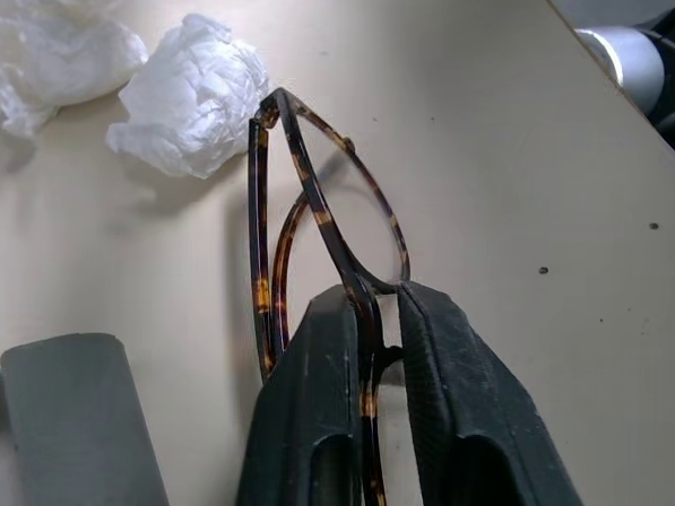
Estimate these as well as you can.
Checking pixel column 271, row 76 against pixel column 406, row 325, the farther from the camera turns out to be pixel column 271, row 76.
Checking pixel column 217, row 258 against pixel column 279, row 72, the farther from the camera turns out to be pixel column 279, row 72.
Checking pixel column 86, row 306 against pixel column 87, row 118, the farther from the camera turns out to be pixel column 87, row 118.
